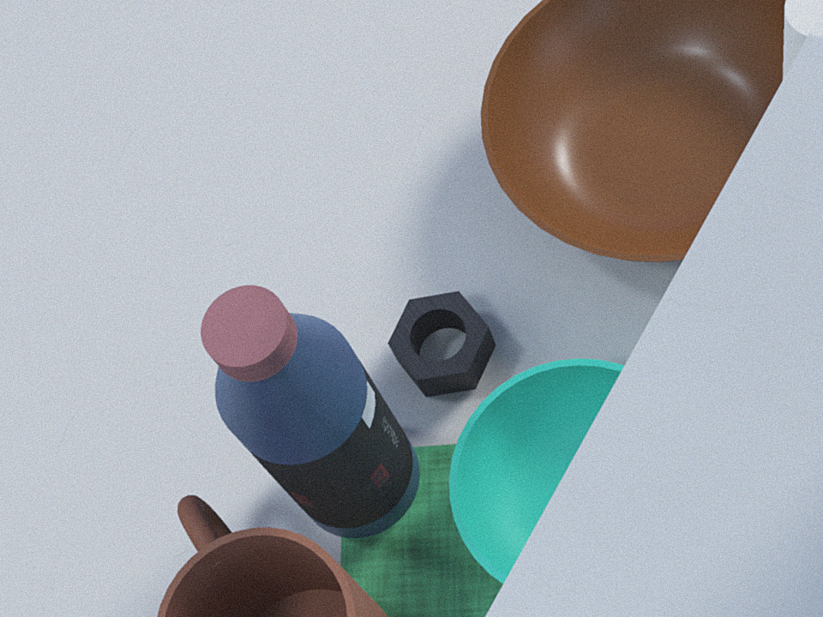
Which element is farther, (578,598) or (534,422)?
(534,422)

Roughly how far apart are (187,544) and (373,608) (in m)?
0.114

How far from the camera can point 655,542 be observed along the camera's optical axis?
0.296 m

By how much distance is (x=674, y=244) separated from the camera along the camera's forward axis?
62.9cm

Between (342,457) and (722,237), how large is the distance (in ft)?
0.819

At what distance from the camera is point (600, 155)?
668 mm

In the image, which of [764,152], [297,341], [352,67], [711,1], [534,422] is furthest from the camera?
[352,67]

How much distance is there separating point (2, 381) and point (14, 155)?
0.125 metres

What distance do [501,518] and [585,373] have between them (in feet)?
0.225

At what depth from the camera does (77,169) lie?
0.733m

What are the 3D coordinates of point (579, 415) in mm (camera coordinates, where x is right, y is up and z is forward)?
(70, -45, 612)

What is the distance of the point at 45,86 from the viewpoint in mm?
760

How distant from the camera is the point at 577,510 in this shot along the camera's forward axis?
0.302 m

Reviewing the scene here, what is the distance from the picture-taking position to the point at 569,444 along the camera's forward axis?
24.11 inches

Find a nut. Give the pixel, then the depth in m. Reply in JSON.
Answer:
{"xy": [431, 320], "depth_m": 0.643}

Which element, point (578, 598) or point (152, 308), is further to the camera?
point (152, 308)

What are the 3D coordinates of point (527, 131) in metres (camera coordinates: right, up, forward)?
(0.053, 0.080, 0.665)

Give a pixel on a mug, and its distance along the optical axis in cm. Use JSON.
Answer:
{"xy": [258, 573], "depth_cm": 57.7}

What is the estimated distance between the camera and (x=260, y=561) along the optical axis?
0.567 metres
